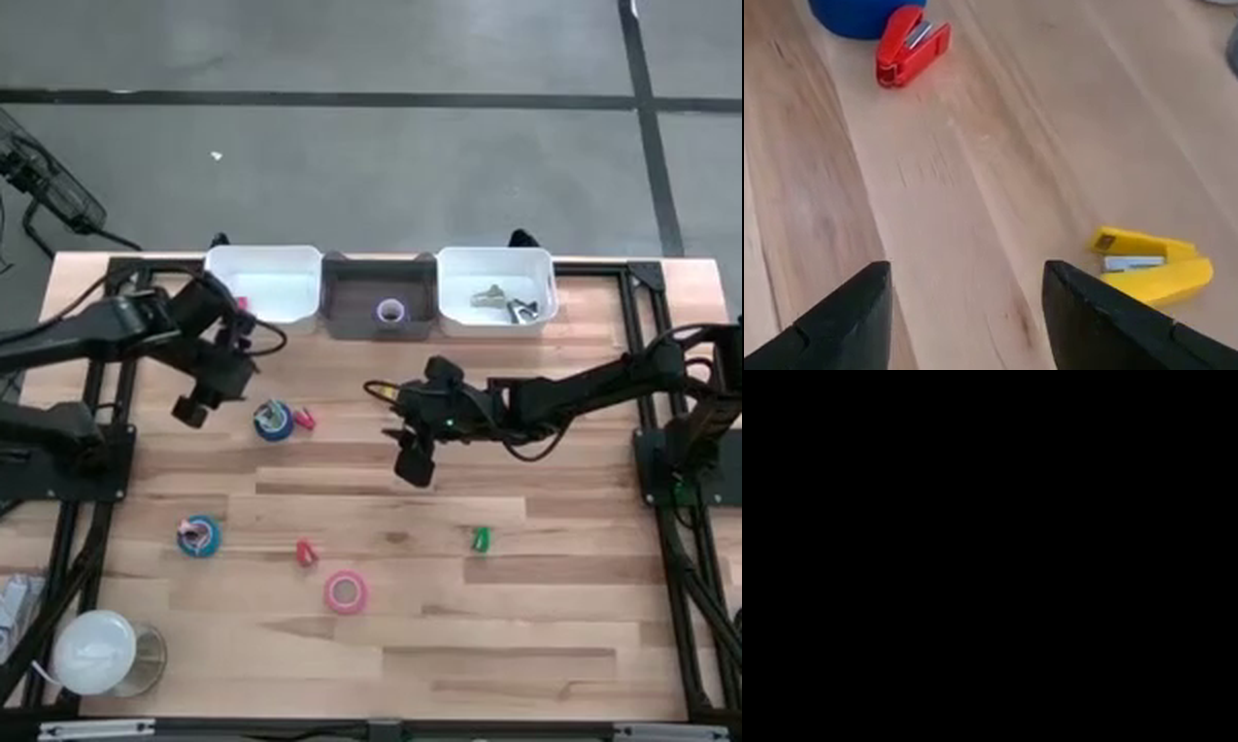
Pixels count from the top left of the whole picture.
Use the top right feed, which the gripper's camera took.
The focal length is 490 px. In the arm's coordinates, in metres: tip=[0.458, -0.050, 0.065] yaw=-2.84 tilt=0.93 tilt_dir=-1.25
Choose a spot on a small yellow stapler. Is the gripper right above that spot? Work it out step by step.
Small yellow stapler: pixel (1149, 266)
Spot straight below the gripper: (966, 358)
Error right in the image ≈ 0.063 m
Error up in the image ≈ 0.028 m
Image right, in the arm's axes = (cos(yaw), sin(yaw)) = (cos(-2.84), sin(-2.84)) = (-0.955, -0.297)
Image up, in the arm's axes = (-sin(yaw), cos(yaw)) = (0.297, -0.955)
Move = error right × image right + error up × image up = 0.063 × (-0.955, -0.297) + 0.028 × (0.297, -0.955) = (-0.052, -0.045) m
Target = tip + move = (0.458, -0.050) + (-0.052, -0.045) = (0.406, -0.095) m
Length of the move = √((-0.052)² + (-0.045)²) = 0.069 m
Lined up (within 0.02 m)? 0.069 ≥ 0.02, so no
